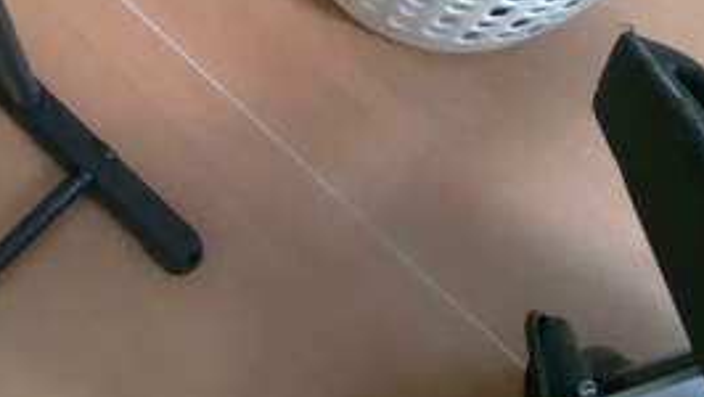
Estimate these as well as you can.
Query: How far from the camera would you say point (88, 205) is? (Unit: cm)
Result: 75.4 centimetres
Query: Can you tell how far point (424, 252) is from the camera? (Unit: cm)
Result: 81.5 centimetres
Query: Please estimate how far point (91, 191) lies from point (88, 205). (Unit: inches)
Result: 0.8 inches
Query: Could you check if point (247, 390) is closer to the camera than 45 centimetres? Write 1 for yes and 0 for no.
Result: 0
